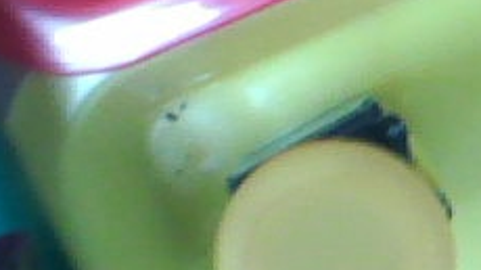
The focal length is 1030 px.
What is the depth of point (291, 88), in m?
0.242
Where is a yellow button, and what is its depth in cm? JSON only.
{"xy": [333, 241], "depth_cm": 16.6}
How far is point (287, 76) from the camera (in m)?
0.241
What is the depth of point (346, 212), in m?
0.166
